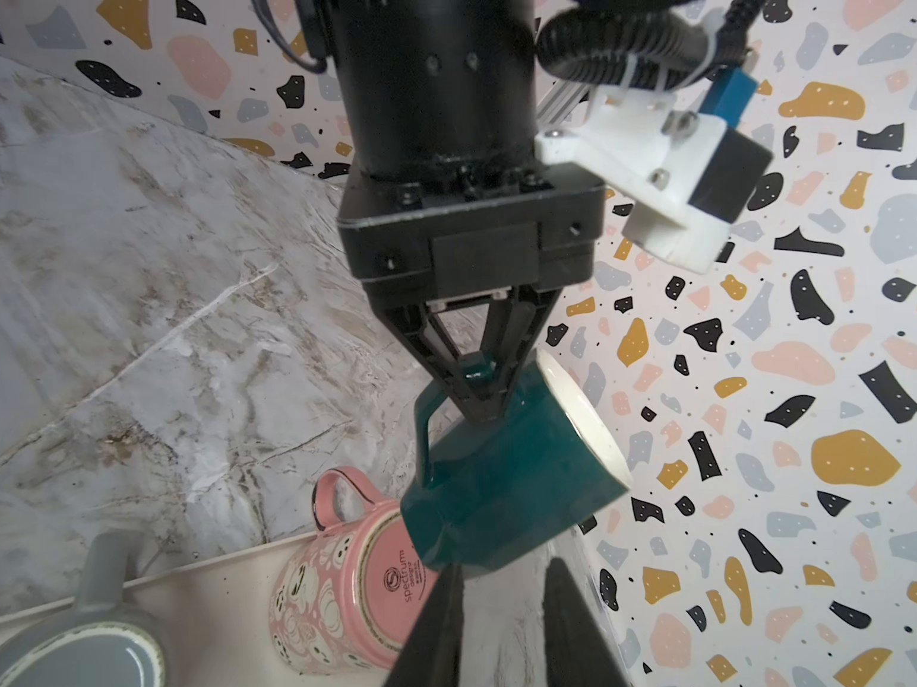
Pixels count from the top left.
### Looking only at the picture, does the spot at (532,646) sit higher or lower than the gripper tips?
Lower.

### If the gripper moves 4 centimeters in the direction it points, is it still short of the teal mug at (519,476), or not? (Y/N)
Y.

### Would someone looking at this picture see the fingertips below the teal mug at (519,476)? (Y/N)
Y.

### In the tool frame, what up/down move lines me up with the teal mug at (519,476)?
Down 4.3 centimeters.

